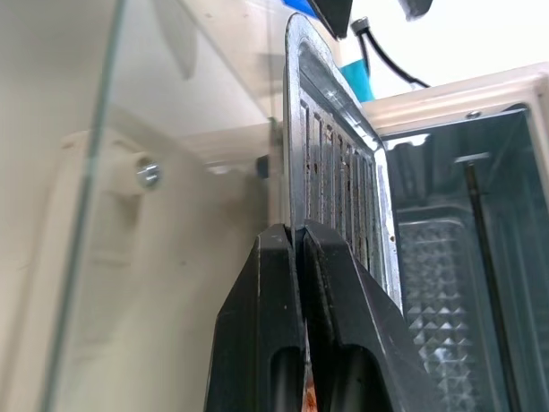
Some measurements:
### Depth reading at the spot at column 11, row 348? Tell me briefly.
About 4.7 in from the camera.

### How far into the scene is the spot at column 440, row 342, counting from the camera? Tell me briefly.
Approximately 11.2 in.

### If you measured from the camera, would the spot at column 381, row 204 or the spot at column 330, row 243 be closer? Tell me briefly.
the spot at column 330, row 243

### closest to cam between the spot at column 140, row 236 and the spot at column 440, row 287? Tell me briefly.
Looks like the spot at column 140, row 236.

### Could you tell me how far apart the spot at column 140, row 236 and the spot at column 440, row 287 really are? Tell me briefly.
Roughly 9.6 in.

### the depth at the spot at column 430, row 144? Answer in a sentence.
That's 9.3 in.

